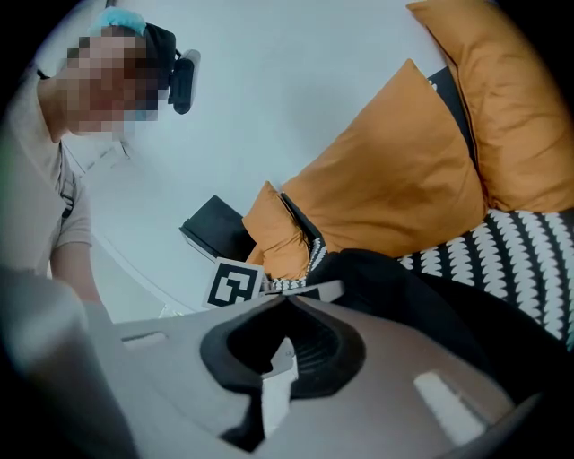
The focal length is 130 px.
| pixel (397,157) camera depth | 20.2cm. |
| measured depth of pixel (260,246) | 77.7cm. |
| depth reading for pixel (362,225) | 32.1cm. |
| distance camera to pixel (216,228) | 93.9cm. |
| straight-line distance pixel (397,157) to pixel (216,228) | 105.4cm. |
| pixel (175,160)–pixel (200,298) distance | 135.9cm. |
